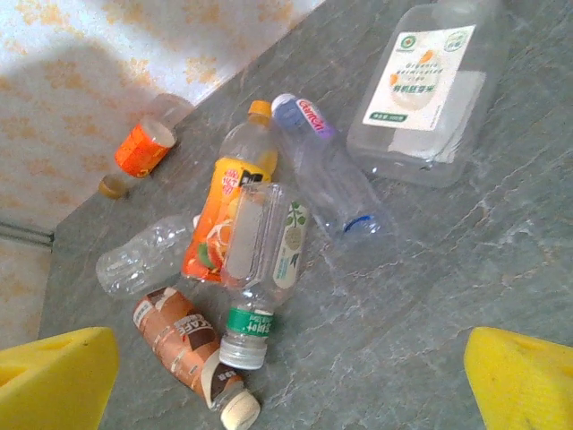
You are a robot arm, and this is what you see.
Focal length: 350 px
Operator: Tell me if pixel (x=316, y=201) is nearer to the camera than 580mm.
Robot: yes
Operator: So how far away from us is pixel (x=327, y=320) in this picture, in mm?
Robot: 304mm.
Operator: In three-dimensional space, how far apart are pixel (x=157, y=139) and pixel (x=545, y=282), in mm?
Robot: My estimate is 489mm.
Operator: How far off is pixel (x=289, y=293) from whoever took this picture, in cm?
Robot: The depth is 32.0cm.
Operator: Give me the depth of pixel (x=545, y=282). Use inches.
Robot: Approximately 8.7in.
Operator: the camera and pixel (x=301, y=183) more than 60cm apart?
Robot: no
